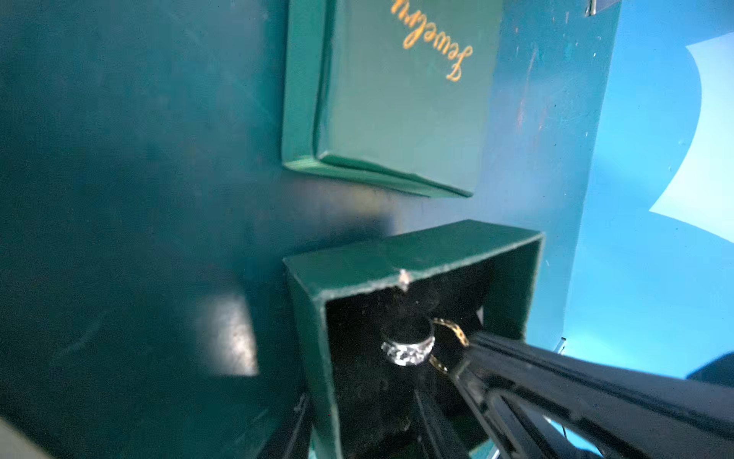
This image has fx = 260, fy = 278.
If the end effector wanted to touch the green box at (383, 123), how should it shift along each of its own axes in mm? Use signs: + is right and down and forward.
Answer:
[+5, -84, +12]
